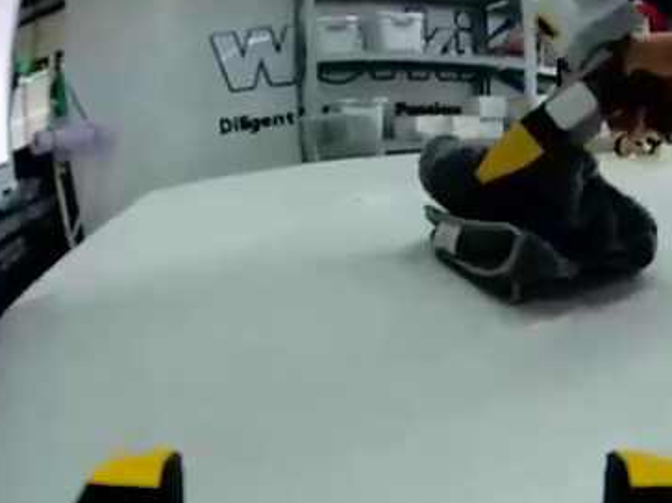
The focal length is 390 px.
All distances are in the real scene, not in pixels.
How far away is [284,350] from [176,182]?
2571mm

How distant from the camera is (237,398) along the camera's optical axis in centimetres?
18.9

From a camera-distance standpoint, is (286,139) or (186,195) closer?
(186,195)

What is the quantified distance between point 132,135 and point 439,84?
229.0 cm

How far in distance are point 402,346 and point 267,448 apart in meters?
0.100

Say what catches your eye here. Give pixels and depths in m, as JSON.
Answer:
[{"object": "dark grey towel", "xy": [541, 220], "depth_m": 0.238}, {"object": "white table", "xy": [291, 354], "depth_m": 0.224}]

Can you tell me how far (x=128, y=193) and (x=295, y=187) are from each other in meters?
2.137

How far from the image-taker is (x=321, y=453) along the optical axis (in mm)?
149

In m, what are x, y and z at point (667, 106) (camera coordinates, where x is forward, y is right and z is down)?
(0.189, 0.232, -0.115)

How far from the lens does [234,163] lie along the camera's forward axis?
2605mm

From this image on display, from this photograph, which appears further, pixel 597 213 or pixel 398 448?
pixel 597 213

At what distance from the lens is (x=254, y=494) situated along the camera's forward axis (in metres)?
0.130

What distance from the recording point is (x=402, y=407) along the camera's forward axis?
0.169 meters

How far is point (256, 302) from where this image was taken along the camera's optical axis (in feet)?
0.962

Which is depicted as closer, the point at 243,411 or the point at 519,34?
the point at 243,411

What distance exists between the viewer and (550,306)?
0.235 meters

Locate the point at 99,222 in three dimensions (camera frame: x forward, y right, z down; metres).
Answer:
(2.355, -1.686, -0.225)

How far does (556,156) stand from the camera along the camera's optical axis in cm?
22.4
